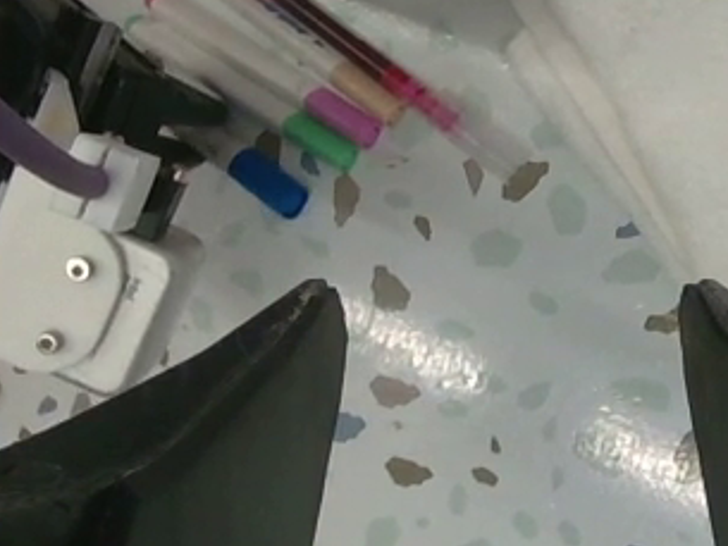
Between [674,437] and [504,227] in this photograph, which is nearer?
[674,437]

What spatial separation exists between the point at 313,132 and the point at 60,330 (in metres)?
0.159

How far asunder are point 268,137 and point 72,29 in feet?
0.423

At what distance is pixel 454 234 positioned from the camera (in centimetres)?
35.4

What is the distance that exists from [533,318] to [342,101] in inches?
4.42

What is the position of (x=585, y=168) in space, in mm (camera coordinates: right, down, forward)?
(79, -37, 328)

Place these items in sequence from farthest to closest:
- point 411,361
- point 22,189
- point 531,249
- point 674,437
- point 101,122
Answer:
point 411,361 > point 531,249 > point 674,437 > point 101,122 > point 22,189

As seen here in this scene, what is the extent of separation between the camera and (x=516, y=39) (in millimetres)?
328

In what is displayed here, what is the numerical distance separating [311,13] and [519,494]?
0.659 feet

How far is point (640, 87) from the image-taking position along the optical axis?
0.292m

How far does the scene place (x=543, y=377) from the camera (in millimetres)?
340

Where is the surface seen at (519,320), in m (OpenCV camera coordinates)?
(0.057, 0.017, 0.344)

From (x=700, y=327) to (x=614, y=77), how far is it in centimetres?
18.4

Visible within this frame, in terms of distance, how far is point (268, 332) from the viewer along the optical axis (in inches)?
4.92

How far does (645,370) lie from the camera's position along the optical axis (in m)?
0.322

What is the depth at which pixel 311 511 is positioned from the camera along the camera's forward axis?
134mm

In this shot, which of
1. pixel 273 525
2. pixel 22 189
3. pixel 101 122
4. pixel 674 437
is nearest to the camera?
pixel 273 525

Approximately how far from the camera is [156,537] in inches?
3.17

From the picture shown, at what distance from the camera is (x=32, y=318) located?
0.238m

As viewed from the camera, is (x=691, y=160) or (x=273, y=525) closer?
(x=273, y=525)

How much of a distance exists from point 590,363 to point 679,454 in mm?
43

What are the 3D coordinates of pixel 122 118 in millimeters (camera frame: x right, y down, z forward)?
(-68, -45, 279)
